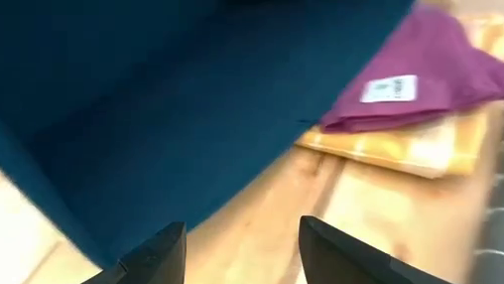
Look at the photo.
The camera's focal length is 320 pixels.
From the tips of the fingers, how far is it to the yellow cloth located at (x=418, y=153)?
6.7 inches.
